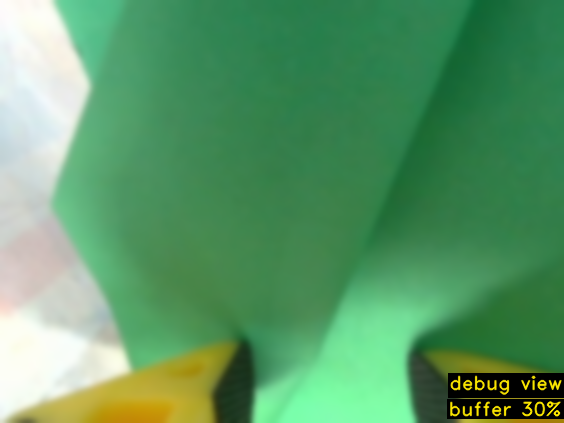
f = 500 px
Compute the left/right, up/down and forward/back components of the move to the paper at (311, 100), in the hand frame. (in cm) Left by 0.4 cm, up by 5.3 cm and back by 0.5 cm.
